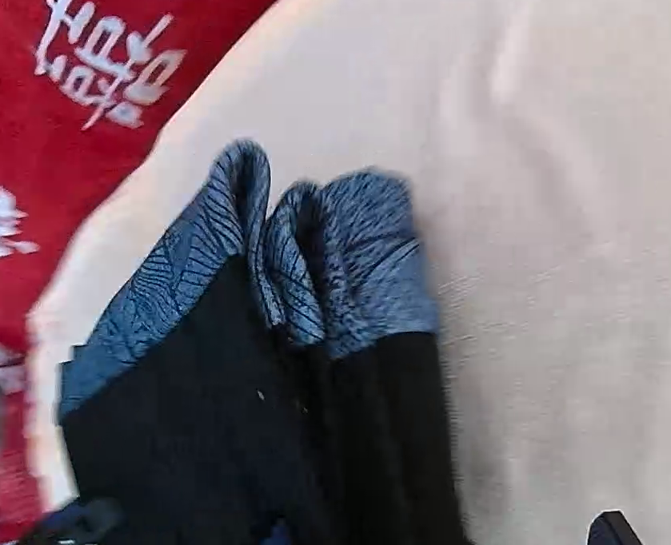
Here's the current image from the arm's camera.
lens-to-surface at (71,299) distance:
23.8 inches
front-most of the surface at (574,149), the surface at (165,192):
the surface at (574,149)
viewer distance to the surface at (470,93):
7.6 inches
